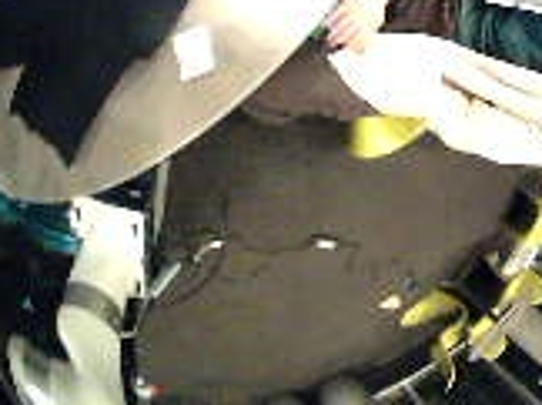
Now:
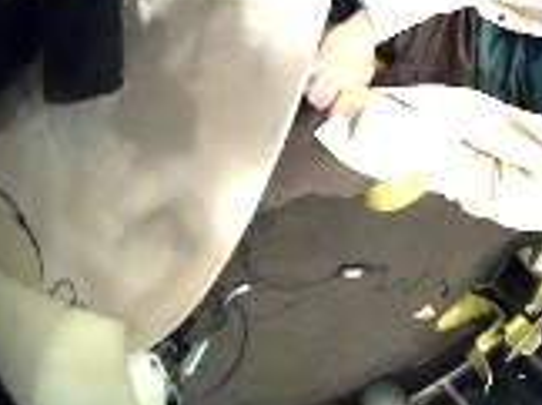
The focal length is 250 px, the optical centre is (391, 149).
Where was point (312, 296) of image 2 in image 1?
[284, 264]
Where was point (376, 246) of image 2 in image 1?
[351, 220]
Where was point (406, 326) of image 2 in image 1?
[372, 315]
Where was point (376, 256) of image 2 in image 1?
[350, 231]
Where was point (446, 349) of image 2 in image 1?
[409, 350]
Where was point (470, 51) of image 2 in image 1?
[452, 16]
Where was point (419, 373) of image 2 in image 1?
[381, 372]
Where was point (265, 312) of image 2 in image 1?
[236, 275]
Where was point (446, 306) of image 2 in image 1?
[412, 300]
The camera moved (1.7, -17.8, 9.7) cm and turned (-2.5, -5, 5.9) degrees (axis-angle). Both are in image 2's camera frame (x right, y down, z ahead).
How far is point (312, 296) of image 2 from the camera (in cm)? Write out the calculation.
In image 1: (284, 264)
Lens distortion: too large to triangulate
Depth ≈ 122.8 cm
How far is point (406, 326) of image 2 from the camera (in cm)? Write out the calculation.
In image 1: (372, 315)
Lens distortion: too large to triangulate
Depth ≈ 184.7 cm
